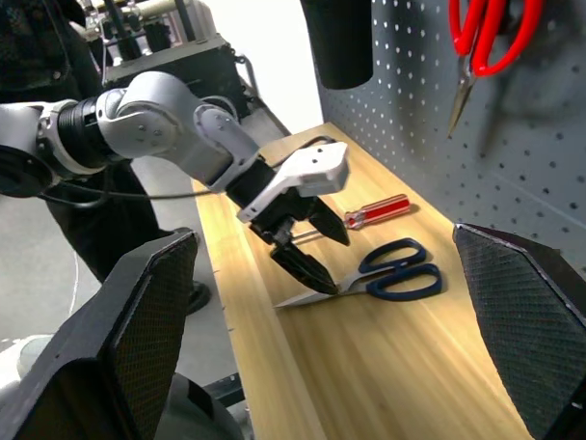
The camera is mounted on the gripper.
further back: the spot at pixel (291, 388) or the spot at pixel (248, 316) ... The spot at pixel (248, 316).
camera range to the spot at pixel (113, 395) ... 0.060 meters.
the spot at pixel (329, 370) z-depth ... 0.345 meters.
camera range to the spot at pixel (472, 405) ... 0.293 meters.
the spot at pixel (549, 223) distance from viewpoint ... 0.331 meters.
distance camera to the spot at pixel (13, 125) ... 0.311 meters.
distance from the spot at pixel (472, 405) to the spot at pixel (329, 370) ... 0.119 meters.
